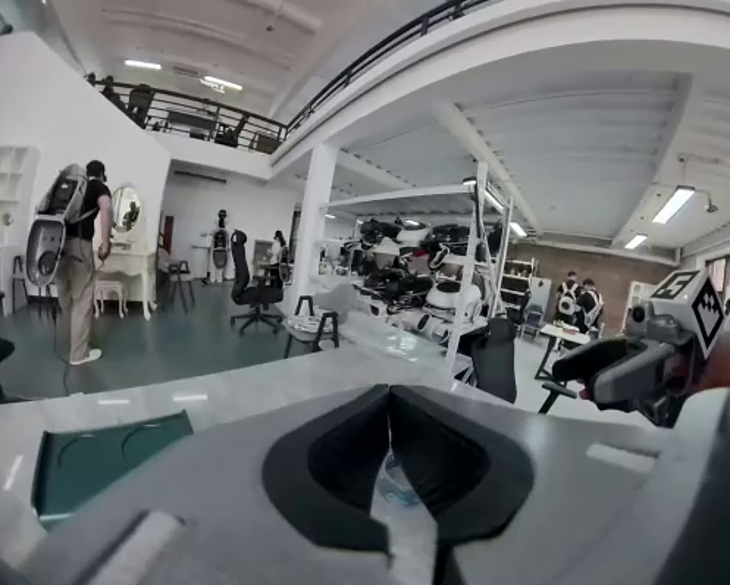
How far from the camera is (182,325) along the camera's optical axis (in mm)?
2349

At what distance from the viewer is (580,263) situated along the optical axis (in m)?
3.977

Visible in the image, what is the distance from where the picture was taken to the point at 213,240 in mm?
4597

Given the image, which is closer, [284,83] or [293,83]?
[293,83]

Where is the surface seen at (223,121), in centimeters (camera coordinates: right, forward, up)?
(-334.1, 386.6, 382.1)

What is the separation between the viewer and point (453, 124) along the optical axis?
5.441ft

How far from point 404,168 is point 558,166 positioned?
2399mm

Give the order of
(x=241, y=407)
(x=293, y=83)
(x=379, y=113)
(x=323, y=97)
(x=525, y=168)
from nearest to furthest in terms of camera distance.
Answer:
1. (x=241, y=407)
2. (x=379, y=113)
3. (x=525, y=168)
4. (x=323, y=97)
5. (x=293, y=83)

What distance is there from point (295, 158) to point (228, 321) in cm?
262.7

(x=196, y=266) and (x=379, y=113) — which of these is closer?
(x=379, y=113)

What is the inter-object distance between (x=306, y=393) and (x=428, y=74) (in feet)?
6.828

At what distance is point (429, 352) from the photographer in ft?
6.051

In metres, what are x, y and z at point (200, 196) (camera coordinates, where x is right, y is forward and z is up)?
(-3.805, 4.260, 2.115)

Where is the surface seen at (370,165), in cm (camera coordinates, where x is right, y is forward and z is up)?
(6.9, 351.7, 220.9)

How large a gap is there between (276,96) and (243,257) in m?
6.562

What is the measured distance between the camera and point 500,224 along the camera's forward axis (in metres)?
1.553

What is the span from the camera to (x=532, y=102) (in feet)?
4.040

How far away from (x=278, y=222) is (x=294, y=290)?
3.389m

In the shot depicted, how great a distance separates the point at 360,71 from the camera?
2.260m

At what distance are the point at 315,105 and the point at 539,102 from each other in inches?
156.41

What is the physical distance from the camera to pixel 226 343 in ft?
7.326

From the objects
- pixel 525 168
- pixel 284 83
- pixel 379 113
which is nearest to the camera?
pixel 379 113
